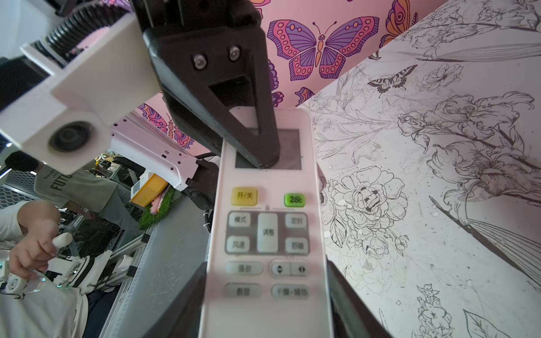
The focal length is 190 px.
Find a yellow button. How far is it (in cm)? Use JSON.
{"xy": [243, 194], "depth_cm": 10.0}
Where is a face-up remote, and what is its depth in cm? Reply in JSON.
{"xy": [265, 288], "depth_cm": 8.3}
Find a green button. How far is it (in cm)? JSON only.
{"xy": [294, 200], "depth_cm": 10.0}
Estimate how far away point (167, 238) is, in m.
0.655
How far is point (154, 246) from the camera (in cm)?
67.9
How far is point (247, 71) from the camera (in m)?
0.120
